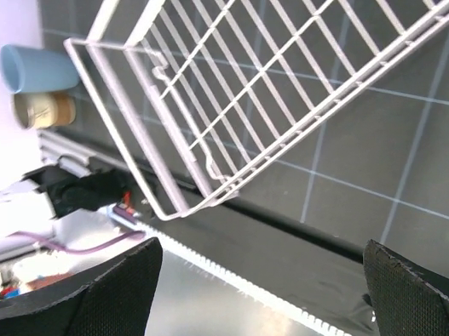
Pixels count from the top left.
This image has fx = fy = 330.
In the photo, the rack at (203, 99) is found to the left of the gripper.
